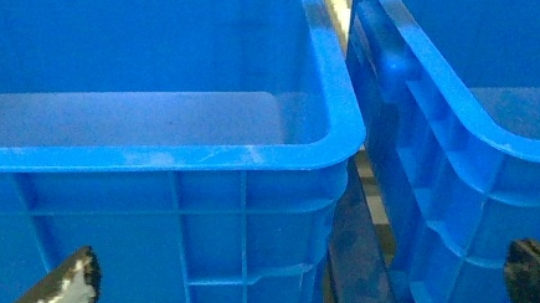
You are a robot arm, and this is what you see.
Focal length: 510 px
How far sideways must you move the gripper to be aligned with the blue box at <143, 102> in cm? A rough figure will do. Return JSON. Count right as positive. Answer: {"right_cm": -13}
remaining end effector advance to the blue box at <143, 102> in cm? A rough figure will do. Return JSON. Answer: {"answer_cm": 40}
